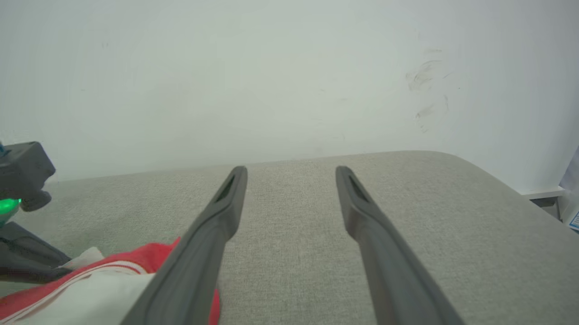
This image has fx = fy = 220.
Weighing the point at (x=158, y=39) against the point at (x=528, y=225) for camera distance, the nearer is the point at (x=528, y=225).
Weighing the point at (x=324, y=230) against the point at (x=442, y=72) for camera distance, the nearer is the point at (x=324, y=230).
Weighing the point at (x=314, y=274) against the point at (x=260, y=45) for camera distance, the nearer is the point at (x=314, y=274).
The depth at the point at (x=182, y=201) is 32.1 cm.
Measured point to point, the point at (x=314, y=274) and the point at (x=158, y=39) are 56.8 cm apart.
Taking depth into account, the point at (x=442, y=72) and the point at (x=260, y=45) are 43.8 cm apart.
The point at (x=324, y=230) and the point at (x=528, y=225) are 23.6 cm apart.
